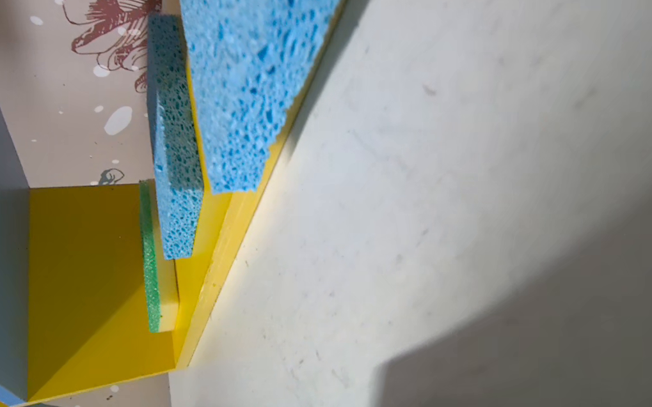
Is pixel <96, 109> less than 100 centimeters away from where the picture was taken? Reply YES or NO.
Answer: YES
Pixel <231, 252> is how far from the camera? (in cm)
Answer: 22 centimeters
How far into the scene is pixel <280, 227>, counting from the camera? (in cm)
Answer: 16 centimeters
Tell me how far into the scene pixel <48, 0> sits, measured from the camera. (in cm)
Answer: 47 centimeters
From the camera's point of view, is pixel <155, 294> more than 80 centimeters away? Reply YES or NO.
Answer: NO
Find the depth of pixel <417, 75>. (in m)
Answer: 0.08 meters
